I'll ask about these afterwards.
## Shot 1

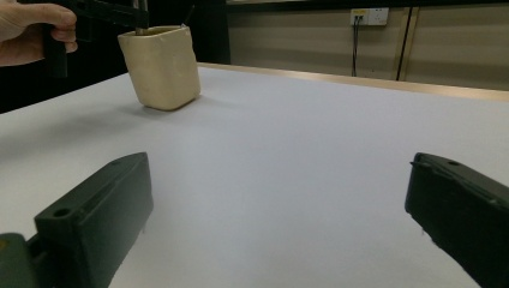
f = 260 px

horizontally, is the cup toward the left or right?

left

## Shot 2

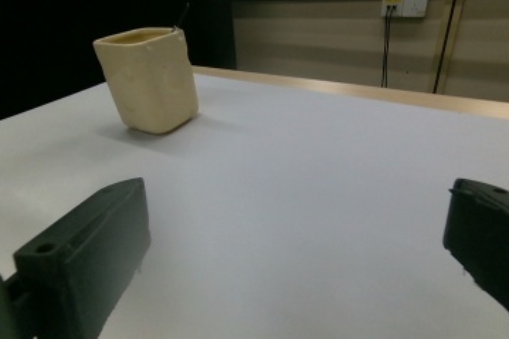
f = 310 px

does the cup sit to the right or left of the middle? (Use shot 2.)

left

